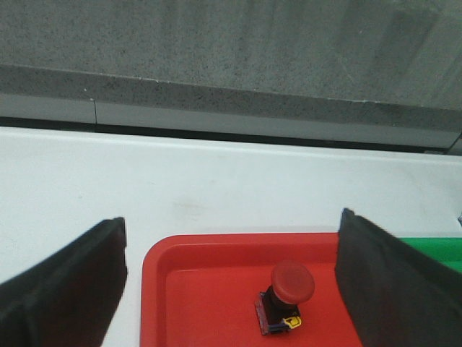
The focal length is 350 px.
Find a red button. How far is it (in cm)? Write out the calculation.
Location: (292, 281)
Edge pixels: (282, 262), (302, 301)
Span in the image = sqrt((302 - 282)^2 + (301 - 262)^2) = 44 px
Actual span ≈ 3.6 cm
Depth = focal length * actual span / span in the image = 350 * 3.6 / 44 = 28.6 cm
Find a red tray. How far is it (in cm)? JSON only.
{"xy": [204, 280], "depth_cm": 37.3}
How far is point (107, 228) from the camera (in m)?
0.097
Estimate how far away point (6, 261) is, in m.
0.352
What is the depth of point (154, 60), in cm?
49.3
